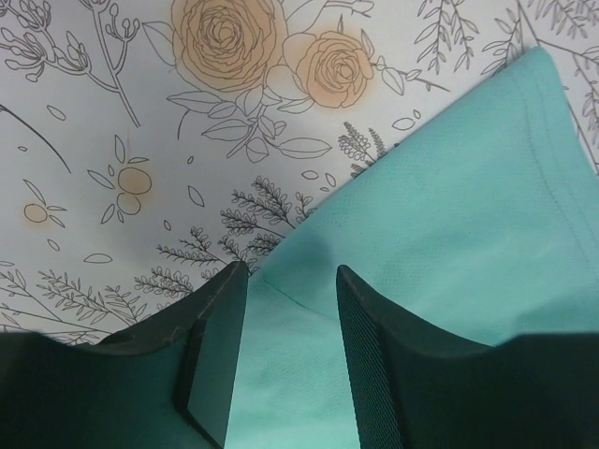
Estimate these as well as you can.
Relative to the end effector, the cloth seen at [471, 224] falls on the right.
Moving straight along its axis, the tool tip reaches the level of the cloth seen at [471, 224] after 2.4 cm.
